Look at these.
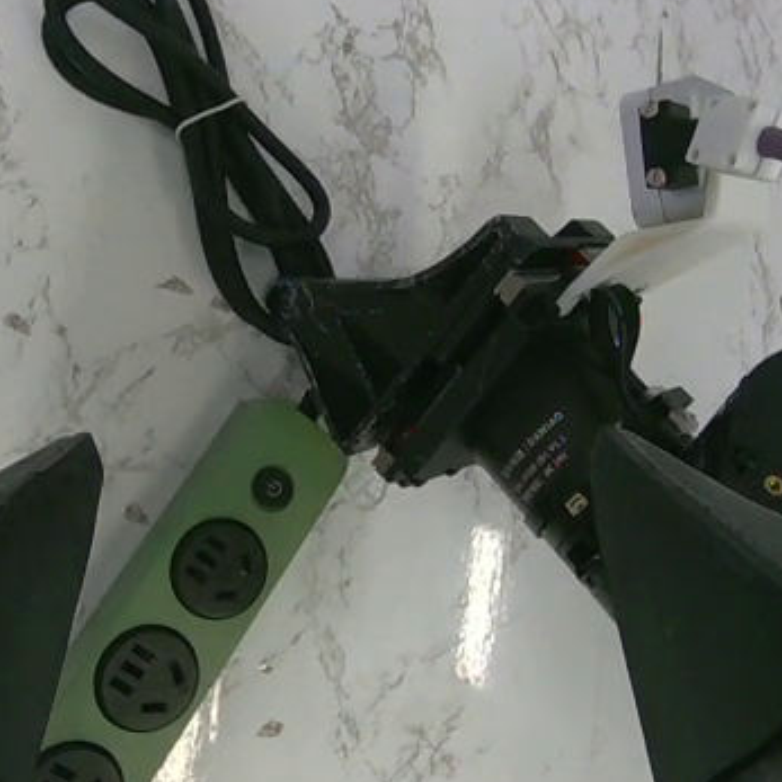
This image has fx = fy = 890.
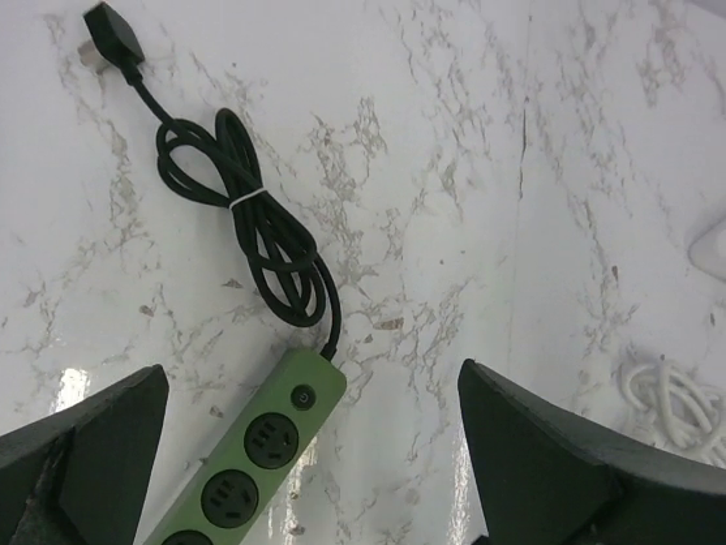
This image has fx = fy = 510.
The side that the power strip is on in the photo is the left.
